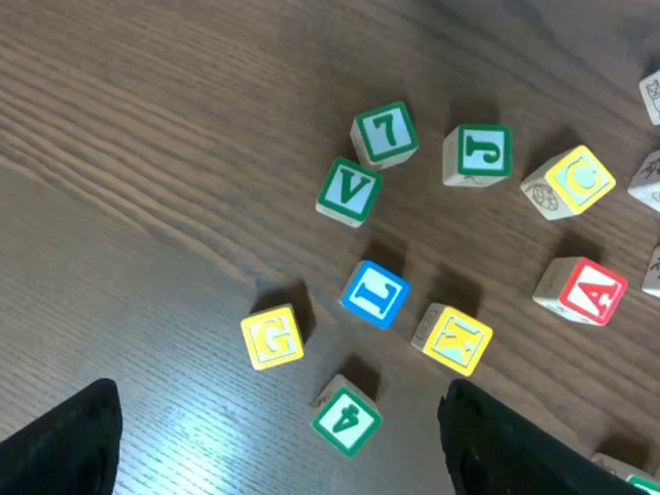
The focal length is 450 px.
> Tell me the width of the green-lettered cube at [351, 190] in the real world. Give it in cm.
3.0 centimeters
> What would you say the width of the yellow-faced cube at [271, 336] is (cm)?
3.0 centimeters
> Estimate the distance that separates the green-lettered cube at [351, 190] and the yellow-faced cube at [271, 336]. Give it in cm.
9.5 centimeters
